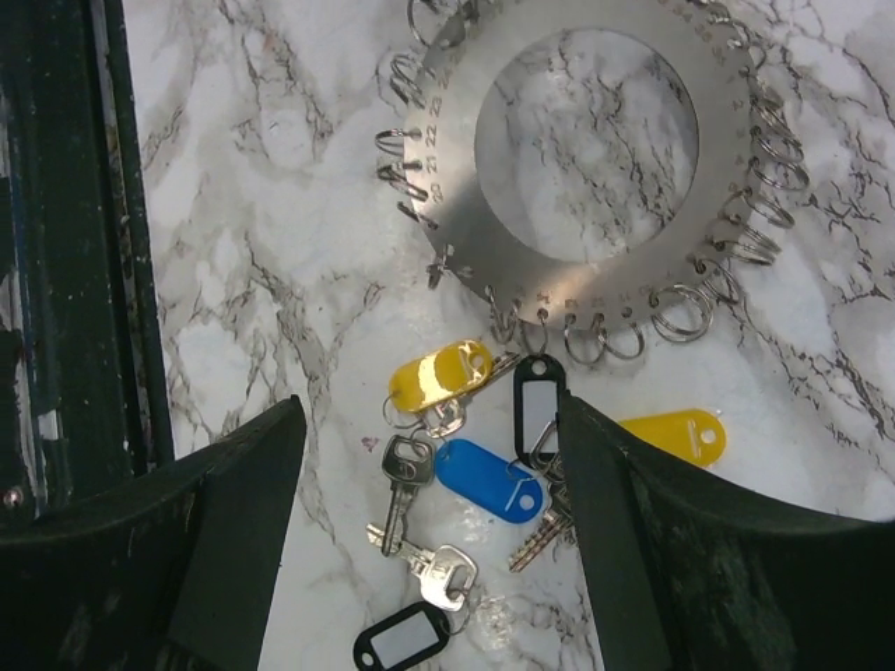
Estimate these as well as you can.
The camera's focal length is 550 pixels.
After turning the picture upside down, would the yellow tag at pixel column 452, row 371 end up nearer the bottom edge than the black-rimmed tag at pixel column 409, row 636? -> yes
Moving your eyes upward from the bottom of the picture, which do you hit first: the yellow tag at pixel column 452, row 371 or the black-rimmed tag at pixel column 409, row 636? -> the black-rimmed tag
